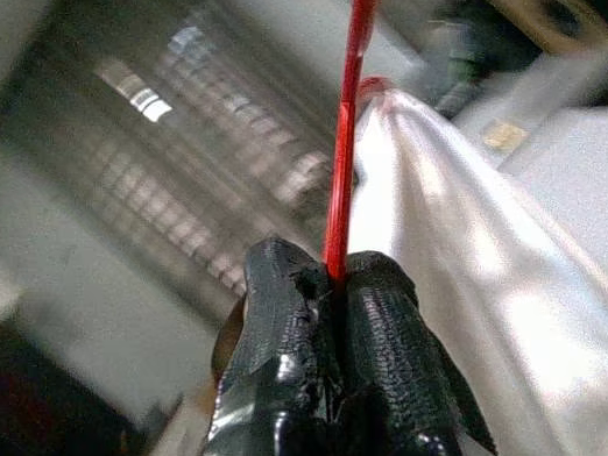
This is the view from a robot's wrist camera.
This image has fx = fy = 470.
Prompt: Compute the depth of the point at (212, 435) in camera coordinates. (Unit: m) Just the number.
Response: 0.062

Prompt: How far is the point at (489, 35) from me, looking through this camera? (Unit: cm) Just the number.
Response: 98.2

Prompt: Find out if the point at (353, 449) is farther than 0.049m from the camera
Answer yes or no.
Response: Yes

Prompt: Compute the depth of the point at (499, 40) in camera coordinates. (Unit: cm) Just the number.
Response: 96.2

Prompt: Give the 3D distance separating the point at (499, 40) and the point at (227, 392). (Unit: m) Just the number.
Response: 1.067

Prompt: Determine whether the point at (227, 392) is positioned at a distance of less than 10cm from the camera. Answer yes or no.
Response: Yes

